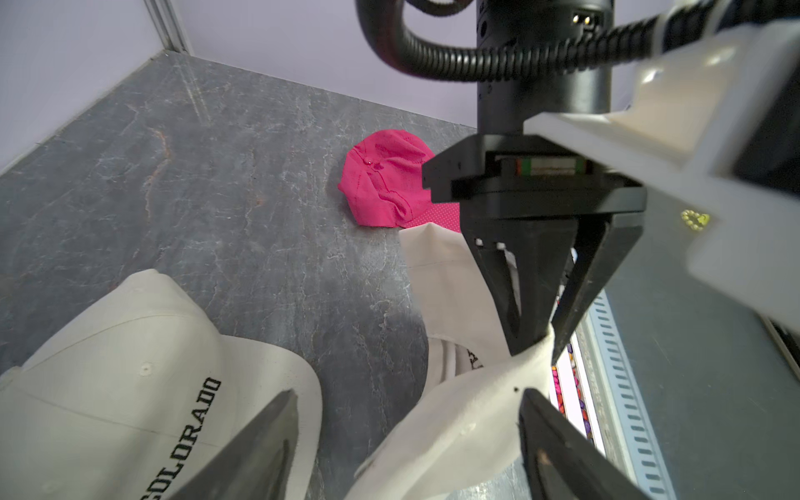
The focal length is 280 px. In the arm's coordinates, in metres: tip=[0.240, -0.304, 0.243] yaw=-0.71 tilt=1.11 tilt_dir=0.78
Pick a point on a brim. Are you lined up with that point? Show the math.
Brim: at (268, 368)
Where the gripper would land, going straight down: (366, 447)
Offset right in the image ≈ -0.106 m
Offset up in the image ≈ 0.063 m
Image right, in the arm's axes = (cos(yaw), sin(yaw)) = (cos(-0.71), sin(-0.71)) = (0.758, -0.652)
Image up, in the arm's axes = (-sin(yaw), cos(yaw)) = (0.652, 0.758)
Move = offset right * image right + offset up * image up = -0.106 * (0.758, -0.652) + 0.063 * (0.652, 0.758) = (-0.039, 0.117) m
Target = tip + move = (0.240, -0.304) + (-0.039, 0.117) = (0.201, -0.187) m
Distance to move = sqrt((-0.039)^2 + 0.117^2) = 0.123 m
Lined up (within 0.02 m)? 0.123 >= 0.02, so no
